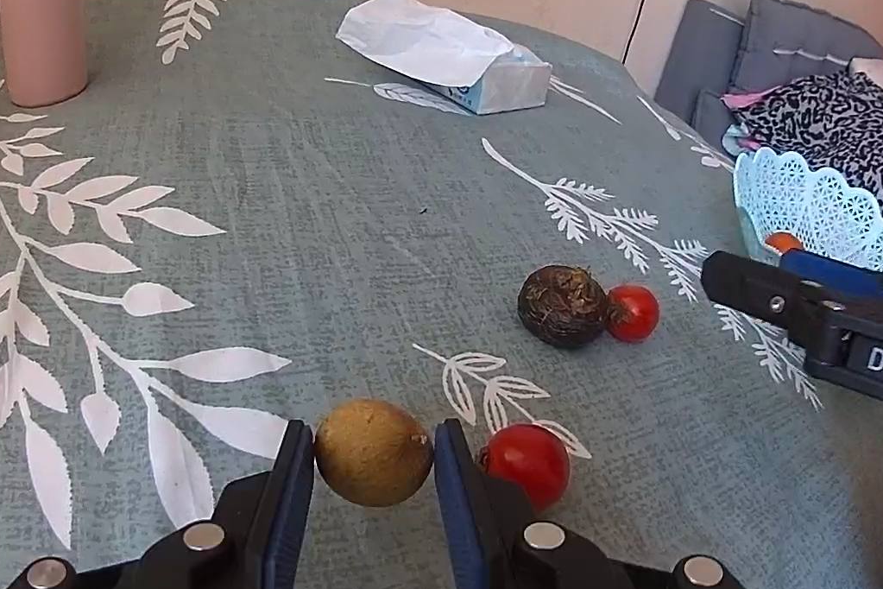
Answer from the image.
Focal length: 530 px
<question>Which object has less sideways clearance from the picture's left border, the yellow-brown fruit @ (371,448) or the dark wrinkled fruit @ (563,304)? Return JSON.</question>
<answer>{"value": "the yellow-brown fruit"}</answer>
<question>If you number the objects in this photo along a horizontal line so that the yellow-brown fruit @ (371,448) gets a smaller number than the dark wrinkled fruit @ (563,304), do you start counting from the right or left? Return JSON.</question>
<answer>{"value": "left"}</answer>
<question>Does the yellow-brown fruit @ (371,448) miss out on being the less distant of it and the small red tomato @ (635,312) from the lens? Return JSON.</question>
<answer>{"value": "no"}</answer>
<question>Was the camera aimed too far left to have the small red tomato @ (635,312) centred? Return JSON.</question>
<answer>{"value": "yes"}</answer>
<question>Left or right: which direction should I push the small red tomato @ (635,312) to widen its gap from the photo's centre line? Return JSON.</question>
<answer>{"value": "right"}</answer>
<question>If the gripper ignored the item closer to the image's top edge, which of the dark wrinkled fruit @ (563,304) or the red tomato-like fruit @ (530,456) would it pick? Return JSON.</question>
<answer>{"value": "the red tomato-like fruit"}</answer>
